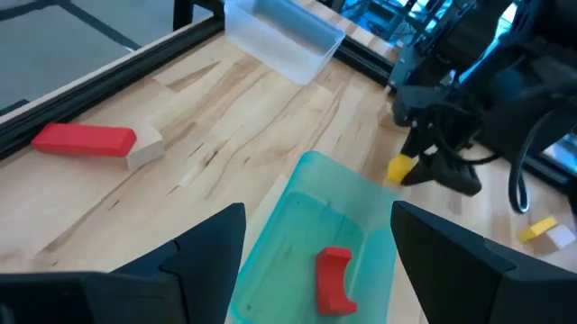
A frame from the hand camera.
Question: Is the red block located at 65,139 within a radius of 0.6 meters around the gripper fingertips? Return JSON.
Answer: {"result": true}

